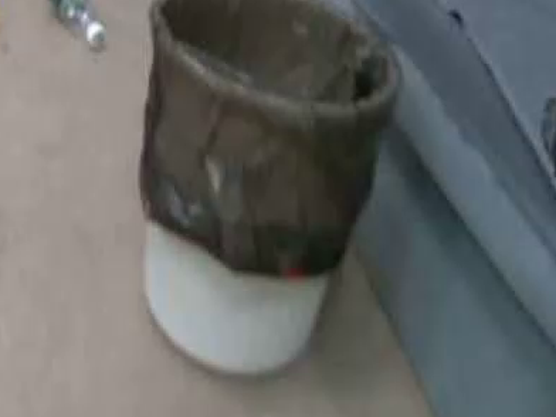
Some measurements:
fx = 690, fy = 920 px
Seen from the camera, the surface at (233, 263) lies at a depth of 63.8 cm.
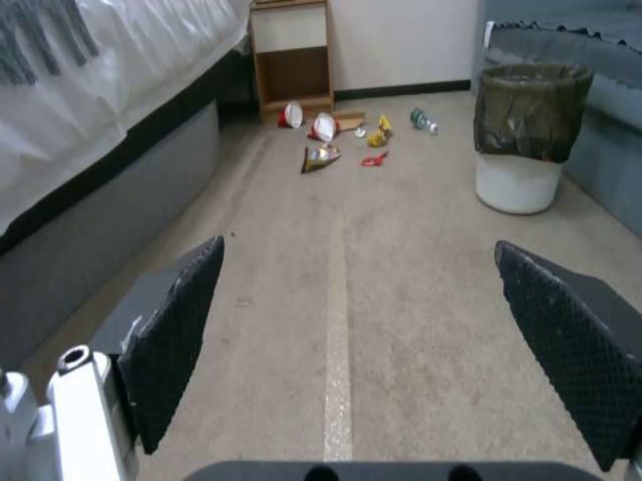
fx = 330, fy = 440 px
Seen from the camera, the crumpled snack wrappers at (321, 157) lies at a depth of 125.6 cm.
